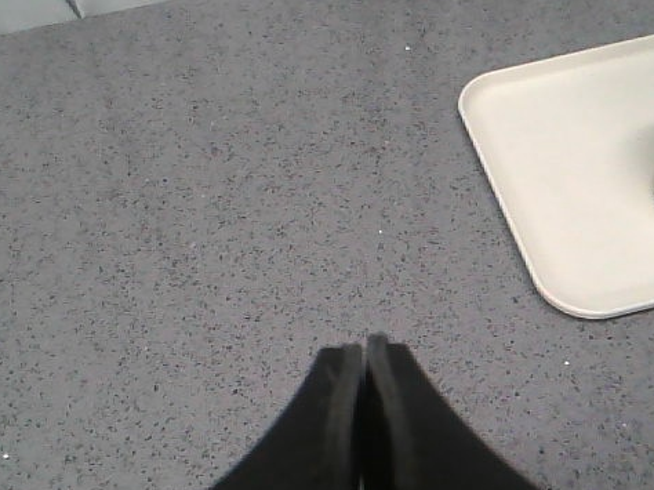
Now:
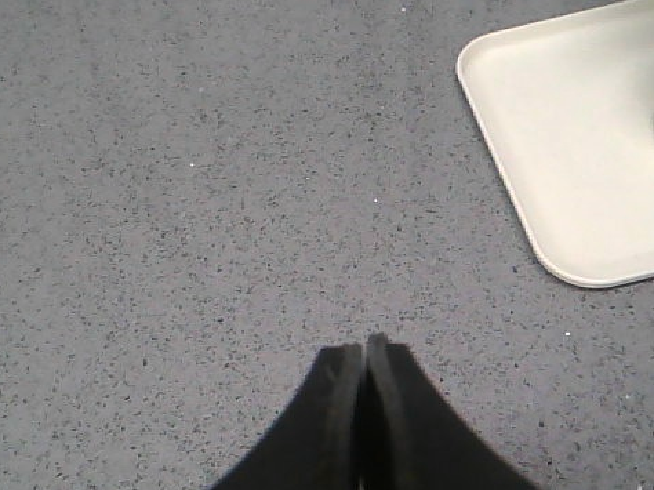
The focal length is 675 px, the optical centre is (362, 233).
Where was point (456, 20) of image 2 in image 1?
[458, 58]
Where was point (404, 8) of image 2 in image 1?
[408, 47]
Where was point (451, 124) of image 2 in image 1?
[454, 159]
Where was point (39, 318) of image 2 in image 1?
[53, 344]
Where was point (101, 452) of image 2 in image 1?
[112, 476]
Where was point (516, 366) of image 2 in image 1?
[517, 394]
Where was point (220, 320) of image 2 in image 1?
[228, 348]
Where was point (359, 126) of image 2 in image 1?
[364, 159]
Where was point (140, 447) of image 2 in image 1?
[150, 472]
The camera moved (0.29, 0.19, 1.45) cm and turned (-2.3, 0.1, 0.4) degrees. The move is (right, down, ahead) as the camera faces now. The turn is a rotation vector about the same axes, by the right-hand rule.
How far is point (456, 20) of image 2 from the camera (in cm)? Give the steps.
In image 1: (458, 58)
Lens distortion: small
Without the rotation = (458, 58) rotated by (2.3, -0.1, -0.4) degrees = (457, 28)
Shift in y = 28 - 20 = 8 px, too small to triangulate
Depth ~ 53.5 cm
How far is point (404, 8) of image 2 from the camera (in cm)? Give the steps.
In image 1: (408, 47)
Lens distortion: small
Without the rotation = (408, 47) rotated by (2.3, -0.1, -0.4) degrees = (406, 17)
Shift in y = 17 - 8 = 9 px, too small to triangulate
Depth ~ 55.0 cm
